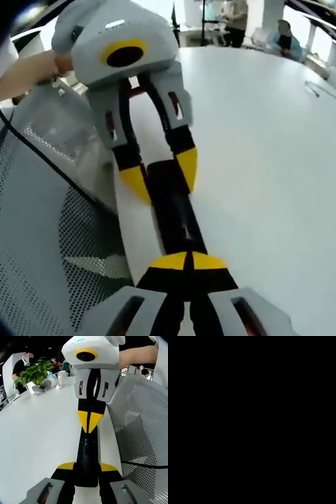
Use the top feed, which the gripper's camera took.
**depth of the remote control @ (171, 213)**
129 millimetres

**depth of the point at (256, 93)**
248 millimetres

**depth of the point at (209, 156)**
178 millimetres

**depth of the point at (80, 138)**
210 millimetres

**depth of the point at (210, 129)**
202 millimetres

